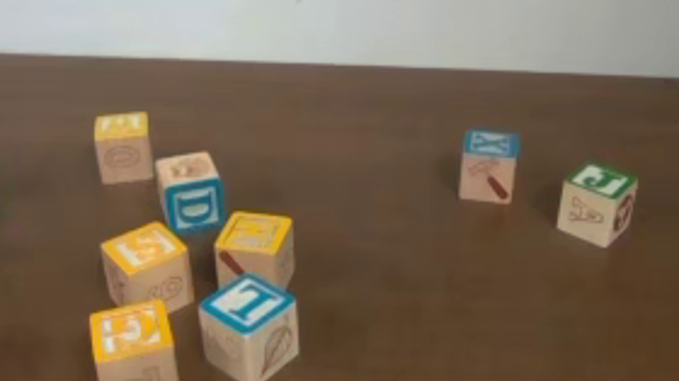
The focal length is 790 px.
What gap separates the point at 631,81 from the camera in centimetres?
61.0

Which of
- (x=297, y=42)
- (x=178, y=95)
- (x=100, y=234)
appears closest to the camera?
(x=100, y=234)

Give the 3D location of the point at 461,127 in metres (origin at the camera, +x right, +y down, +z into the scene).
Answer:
(0.085, -0.044, 0.541)

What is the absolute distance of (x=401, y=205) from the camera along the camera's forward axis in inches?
18.06

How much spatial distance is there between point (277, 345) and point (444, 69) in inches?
13.71

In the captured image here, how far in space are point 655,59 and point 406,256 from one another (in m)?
0.315

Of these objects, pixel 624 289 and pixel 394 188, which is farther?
pixel 394 188

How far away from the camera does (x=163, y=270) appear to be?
1.197ft

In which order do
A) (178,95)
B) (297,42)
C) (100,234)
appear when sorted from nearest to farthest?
(100,234) < (178,95) < (297,42)

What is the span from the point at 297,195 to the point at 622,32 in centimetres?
30.1

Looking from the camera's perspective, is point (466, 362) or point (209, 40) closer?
point (466, 362)

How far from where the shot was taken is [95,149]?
1.685ft

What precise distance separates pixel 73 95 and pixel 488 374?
384 millimetres

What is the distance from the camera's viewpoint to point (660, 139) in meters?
0.527

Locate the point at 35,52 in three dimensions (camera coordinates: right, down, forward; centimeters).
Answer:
(-24.9, -11.4, 64.9)

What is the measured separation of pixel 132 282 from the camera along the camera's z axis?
0.361 meters

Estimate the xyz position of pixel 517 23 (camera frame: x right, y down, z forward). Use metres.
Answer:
(0.138, -0.129, 0.598)

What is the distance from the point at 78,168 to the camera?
0.495 metres

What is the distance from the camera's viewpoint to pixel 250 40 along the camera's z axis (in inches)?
24.64

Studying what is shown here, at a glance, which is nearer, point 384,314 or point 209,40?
point 384,314

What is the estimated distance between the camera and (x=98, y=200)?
46.2cm

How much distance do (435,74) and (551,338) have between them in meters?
0.304

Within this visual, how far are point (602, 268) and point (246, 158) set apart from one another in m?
0.227
